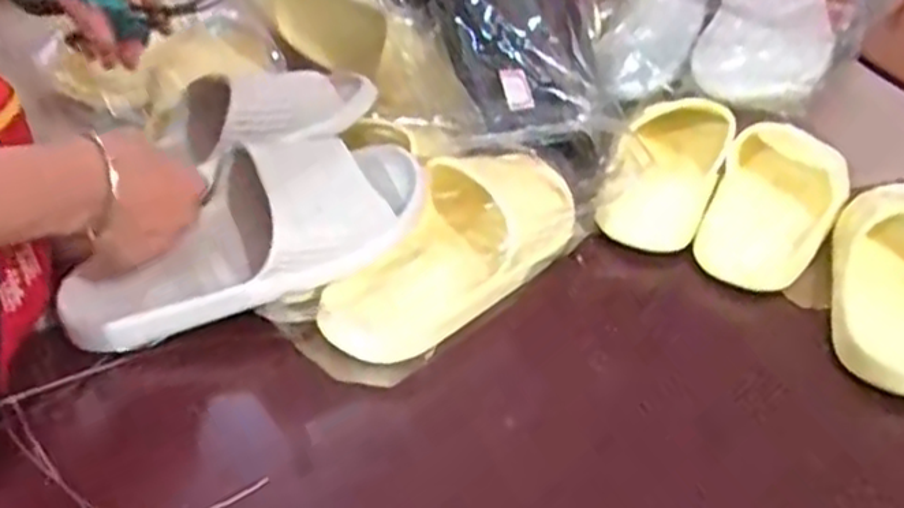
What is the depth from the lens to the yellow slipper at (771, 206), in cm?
74.6
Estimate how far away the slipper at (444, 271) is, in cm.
63.4
